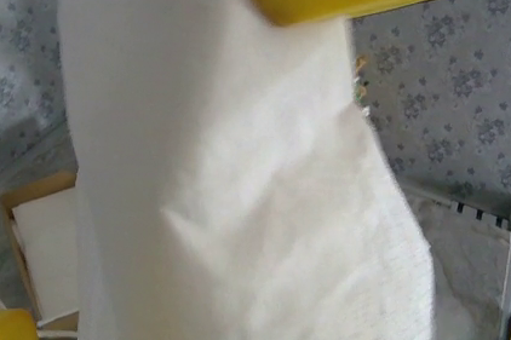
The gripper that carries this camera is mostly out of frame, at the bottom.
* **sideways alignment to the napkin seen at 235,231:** 7 mm left
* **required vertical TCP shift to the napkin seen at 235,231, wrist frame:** 22 mm up
